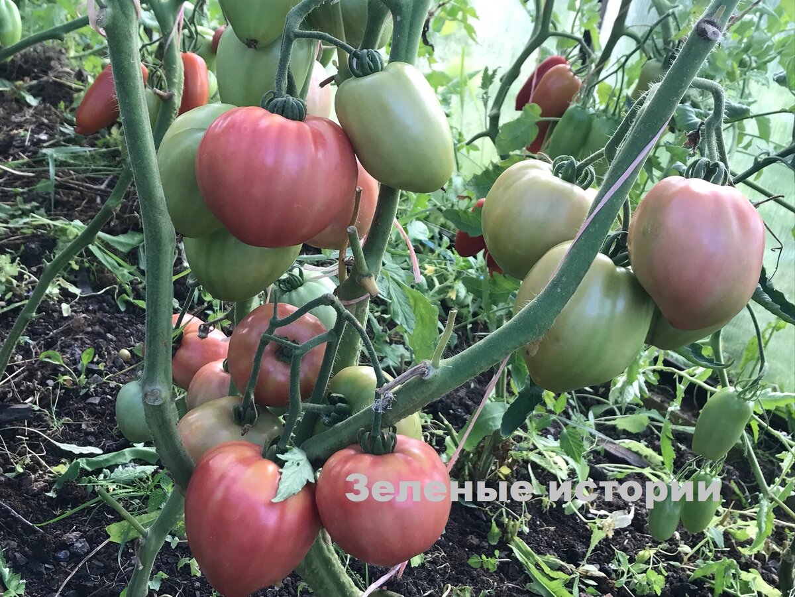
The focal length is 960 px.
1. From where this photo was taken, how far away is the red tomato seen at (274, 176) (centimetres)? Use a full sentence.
The camera sees the red tomato seen at (274, 176) at a depth of 50 centimetres.
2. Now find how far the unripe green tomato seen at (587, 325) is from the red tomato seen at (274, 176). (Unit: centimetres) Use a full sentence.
The vector from the red tomato seen at (274, 176) to the unripe green tomato seen at (587, 325) has a length of 19 centimetres.
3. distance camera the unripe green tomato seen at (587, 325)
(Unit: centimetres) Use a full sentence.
Measured from the camera, the unripe green tomato seen at (587, 325) is 52 centimetres away.
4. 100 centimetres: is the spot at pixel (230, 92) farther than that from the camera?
No.
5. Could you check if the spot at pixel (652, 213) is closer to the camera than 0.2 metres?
No.
